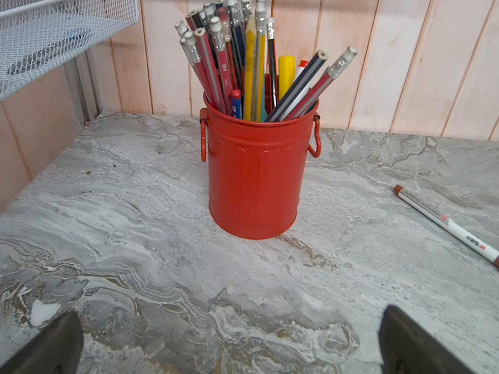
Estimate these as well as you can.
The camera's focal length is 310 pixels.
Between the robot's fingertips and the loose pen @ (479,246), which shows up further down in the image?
The robot's fingertips are further down in the image.

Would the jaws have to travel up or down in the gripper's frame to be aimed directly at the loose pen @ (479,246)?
It's down in the gripper's frame.

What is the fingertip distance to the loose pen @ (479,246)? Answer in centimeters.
Around 28.0cm to the loose pen @ (479,246).

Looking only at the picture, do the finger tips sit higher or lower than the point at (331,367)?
In the picture, the finger tips appear higher than the point at (331,367).

